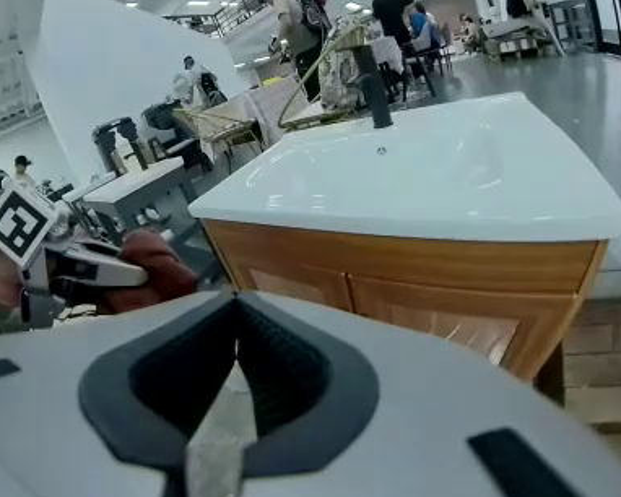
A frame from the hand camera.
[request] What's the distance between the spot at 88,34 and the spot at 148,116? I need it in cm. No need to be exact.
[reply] It's about 157 centimetres.
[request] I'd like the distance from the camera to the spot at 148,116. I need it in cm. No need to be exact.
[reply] 251 centimetres or so.
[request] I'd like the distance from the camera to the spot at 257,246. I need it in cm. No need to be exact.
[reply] The camera is 42 centimetres from the spot at 257,246.
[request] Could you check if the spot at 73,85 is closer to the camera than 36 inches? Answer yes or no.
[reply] no
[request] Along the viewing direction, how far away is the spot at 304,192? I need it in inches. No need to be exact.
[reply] 15 inches.
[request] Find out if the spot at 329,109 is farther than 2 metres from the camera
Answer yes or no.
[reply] no
